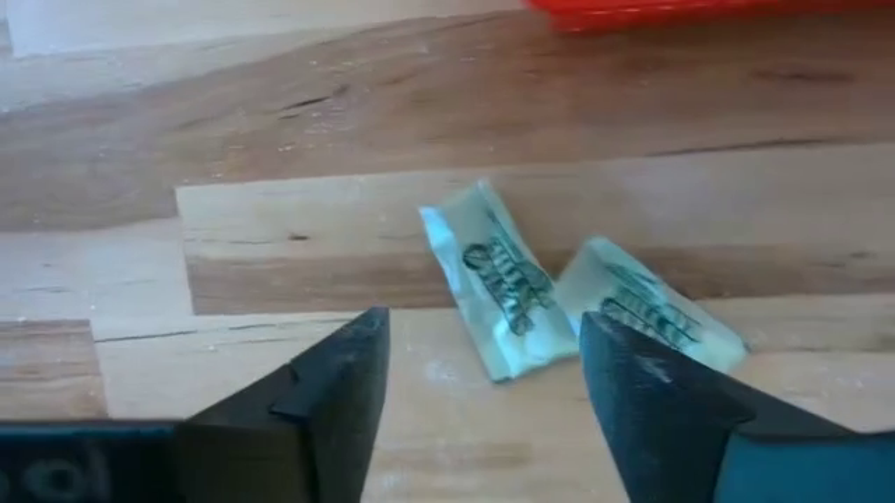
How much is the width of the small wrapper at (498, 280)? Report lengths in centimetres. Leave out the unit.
2.8
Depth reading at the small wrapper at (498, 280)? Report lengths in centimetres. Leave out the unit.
14.2
